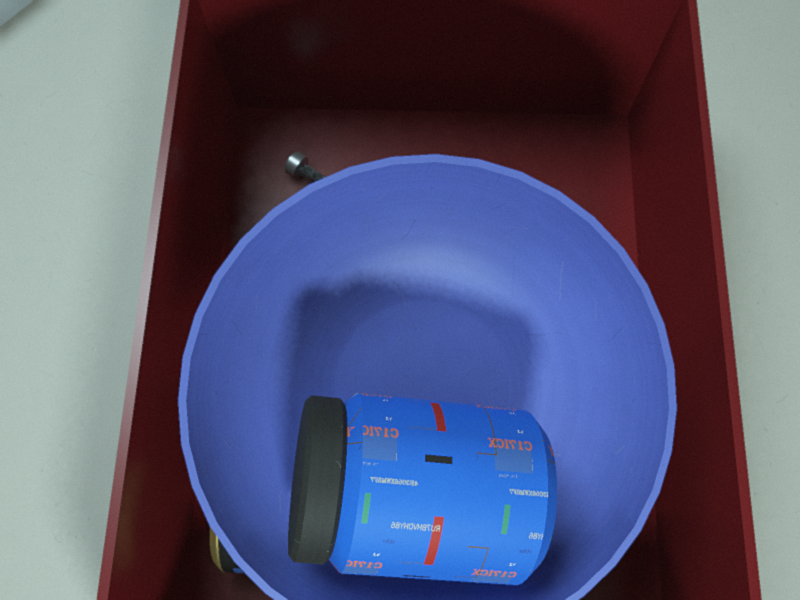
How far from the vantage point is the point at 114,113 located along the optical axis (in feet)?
1.73

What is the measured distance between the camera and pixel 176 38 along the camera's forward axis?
1.320 feet

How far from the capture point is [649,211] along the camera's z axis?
466 millimetres

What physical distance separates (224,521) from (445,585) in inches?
3.88

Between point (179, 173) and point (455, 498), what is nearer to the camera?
point (455, 498)

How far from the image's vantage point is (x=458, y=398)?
368mm

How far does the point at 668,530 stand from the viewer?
1.371 feet

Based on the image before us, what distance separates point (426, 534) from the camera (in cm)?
29.2

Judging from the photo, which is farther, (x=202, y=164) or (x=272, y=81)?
(x=272, y=81)

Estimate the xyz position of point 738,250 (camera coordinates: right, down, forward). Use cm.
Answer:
(20.5, -3.0, 49.2)

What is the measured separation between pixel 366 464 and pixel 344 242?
10.4cm

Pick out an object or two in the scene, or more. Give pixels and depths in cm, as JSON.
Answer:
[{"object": "bolt", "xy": [301, 168], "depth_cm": 49.8}, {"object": "bowl", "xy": [434, 326], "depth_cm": 36.6}]

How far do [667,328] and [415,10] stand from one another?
8.44 inches

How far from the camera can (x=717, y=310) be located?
0.36m

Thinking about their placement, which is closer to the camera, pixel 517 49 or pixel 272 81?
pixel 517 49

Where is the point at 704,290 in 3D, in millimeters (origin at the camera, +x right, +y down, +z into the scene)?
(141, -4, 374)

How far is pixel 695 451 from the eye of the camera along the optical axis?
0.38m

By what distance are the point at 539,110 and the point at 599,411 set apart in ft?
0.78
